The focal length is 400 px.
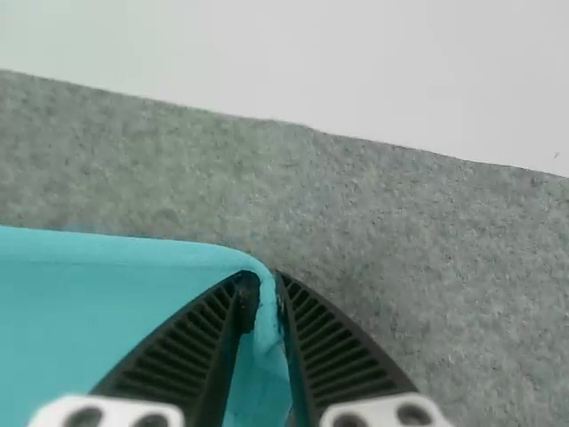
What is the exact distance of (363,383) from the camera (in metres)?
0.084

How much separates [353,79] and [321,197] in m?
0.086

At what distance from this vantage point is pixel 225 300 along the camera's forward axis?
11.9 cm

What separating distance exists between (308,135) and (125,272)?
187 millimetres

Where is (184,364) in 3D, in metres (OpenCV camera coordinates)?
(-0.024, 0.033, 0.089)

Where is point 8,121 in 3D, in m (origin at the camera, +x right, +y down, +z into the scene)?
(-0.178, -0.058, 0.250)

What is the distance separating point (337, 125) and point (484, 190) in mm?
130

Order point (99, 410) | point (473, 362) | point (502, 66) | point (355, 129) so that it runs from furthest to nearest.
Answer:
point (355, 129) > point (502, 66) > point (473, 362) > point (99, 410)

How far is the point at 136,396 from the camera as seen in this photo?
0.260 feet

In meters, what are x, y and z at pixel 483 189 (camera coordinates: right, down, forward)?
(0.153, -0.020, 0.324)

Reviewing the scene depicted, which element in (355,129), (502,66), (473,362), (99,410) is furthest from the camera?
(355,129)

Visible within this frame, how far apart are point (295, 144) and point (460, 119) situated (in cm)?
12.8

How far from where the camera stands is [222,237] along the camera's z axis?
24.1 cm

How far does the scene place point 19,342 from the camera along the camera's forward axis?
0.524 ft

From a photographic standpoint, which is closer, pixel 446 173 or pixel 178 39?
pixel 178 39

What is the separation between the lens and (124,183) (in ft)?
0.806

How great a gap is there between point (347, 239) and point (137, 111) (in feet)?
0.559

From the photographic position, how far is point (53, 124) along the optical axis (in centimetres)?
25.8

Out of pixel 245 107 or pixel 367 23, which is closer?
pixel 367 23

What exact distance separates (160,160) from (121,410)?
209 millimetres

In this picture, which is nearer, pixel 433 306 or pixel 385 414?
pixel 385 414

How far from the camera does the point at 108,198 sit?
0.237 m

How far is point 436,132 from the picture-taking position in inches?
12.52
